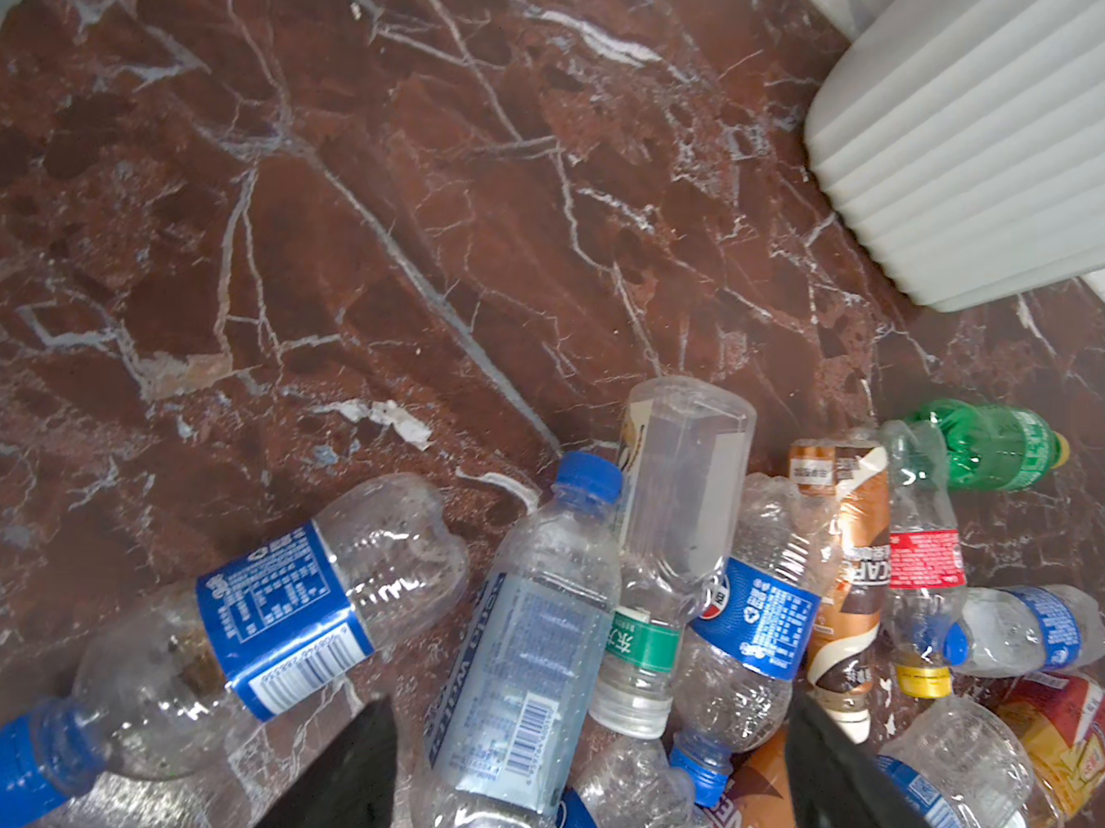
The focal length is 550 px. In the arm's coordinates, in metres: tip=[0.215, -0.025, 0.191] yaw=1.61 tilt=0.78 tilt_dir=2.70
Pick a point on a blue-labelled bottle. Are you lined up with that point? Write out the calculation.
Blue-labelled bottle: at (240, 641)
Where the gripper would land if lowered vertically: (434, 626)
Error right in the image ≈ -0.066 m
Error up in the image ≈ 0.001 m
Image right, in the arm's axes = (cos(yaw), sin(yaw)) = (cos(1.61), sin(1.61)) = (-0.039, 0.999)
Image up, in the arm's axes = (-sin(yaw), cos(yaw)) = (-0.999, -0.039)
Move = error right × image right + error up × image up = -0.066 × (-0.039, 0.999) + 0.001 × (-0.999, -0.039) = (0.002, -0.066) m
Target = tip + move = (0.215, -0.025) + (0.002, -0.066) = (0.217, -0.091) m
Length of the move = √(0.002² + (-0.066)²) = 0.066 m
Lined up (within 0.02 m)? 0.066 ≥ 0.02, so no
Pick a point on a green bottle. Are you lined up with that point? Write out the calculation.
Green bottle: at (1003, 444)
Where the gripper would land if lowered vertically: (434, 626)
Error right in the image ≈ 0.375 m
Error up in the image ≈ 0.091 m
Image right, in the arm's axes = (cos(yaw), sin(yaw)) = (cos(1.61), sin(1.61)) = (-0.039, 0.999)
Image up, in the arm's axes = (-sin(yaw), cos(yaw)) = (-0.999, -0.039)
Move = error right × image right + error up × image up = 0.375 × (-0.039, 0.999) + 0.091 × (-0.999, -0.039) = (-0.106, 0.371) m
Target = tip + move = (0.215, -0.025) + (-0.106, 0.371) = (0.109, 0.346) m
Length of the move = √((-0.106)² + 0.371²) = 0.386 m
Lined up (within 0.02 m)? 0.386 ≥ 0.02, so no
